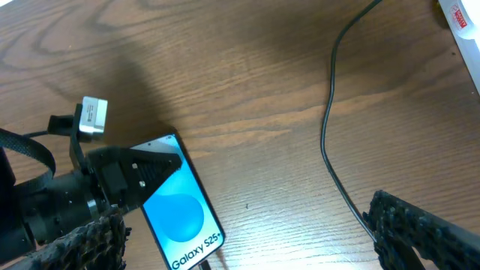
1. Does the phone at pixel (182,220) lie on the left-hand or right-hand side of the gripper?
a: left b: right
a
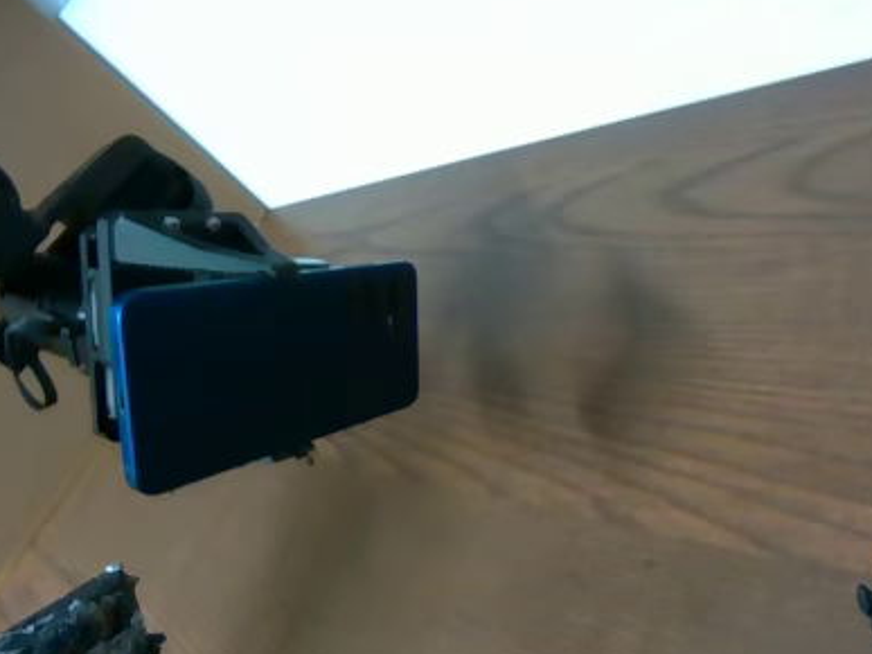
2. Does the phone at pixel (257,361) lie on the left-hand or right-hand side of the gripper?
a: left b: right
a
